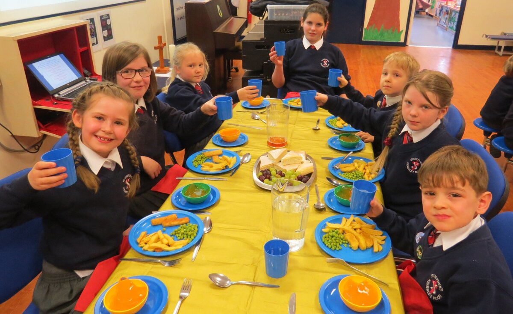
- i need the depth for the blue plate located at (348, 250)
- The blue plate located at (348, 250) sits about 1.429 metres away.
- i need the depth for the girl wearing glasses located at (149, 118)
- The girl wearing glasses located at (149, 118) sits about 2.146 metres away.
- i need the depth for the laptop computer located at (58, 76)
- The laptop computer located at (58, 76) sits about 2.784 metres away.
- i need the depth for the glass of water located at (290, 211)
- The glass of water located at (290, 211) sits about 1.436 metres away.
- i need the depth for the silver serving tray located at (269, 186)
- The silver serving tray located at (269, 186) sits about 1.724 metres away.
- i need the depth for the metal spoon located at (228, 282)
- The metal spoon located at (228, 282) sits about 1.310 metres away.
